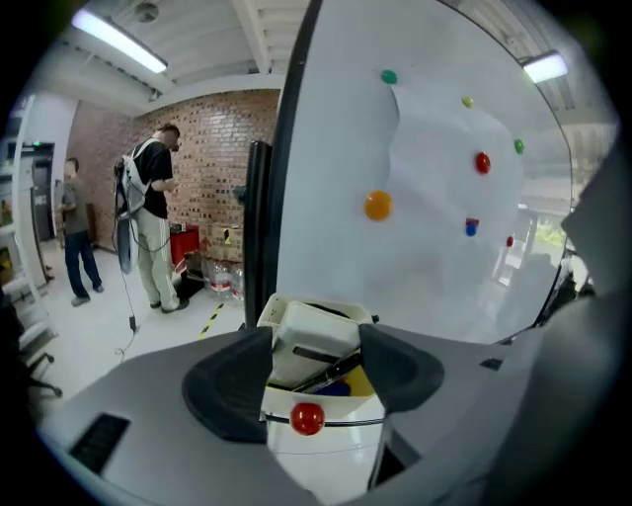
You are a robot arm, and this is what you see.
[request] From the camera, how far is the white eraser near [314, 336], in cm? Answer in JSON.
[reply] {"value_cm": 8.1}
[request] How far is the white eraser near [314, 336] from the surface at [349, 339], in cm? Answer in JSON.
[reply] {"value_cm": 2.1}
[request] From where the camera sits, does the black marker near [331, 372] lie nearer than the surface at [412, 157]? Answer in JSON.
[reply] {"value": true}
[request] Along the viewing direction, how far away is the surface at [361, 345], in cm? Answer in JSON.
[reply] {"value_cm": 8.2}
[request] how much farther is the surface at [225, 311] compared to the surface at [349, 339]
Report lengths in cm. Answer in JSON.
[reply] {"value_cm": 135.3}
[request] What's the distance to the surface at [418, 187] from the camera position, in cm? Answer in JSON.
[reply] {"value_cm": 17.5}
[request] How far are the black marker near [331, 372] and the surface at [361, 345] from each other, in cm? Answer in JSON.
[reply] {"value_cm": 3.3}
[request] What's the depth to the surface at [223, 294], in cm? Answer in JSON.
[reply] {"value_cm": 157.9}
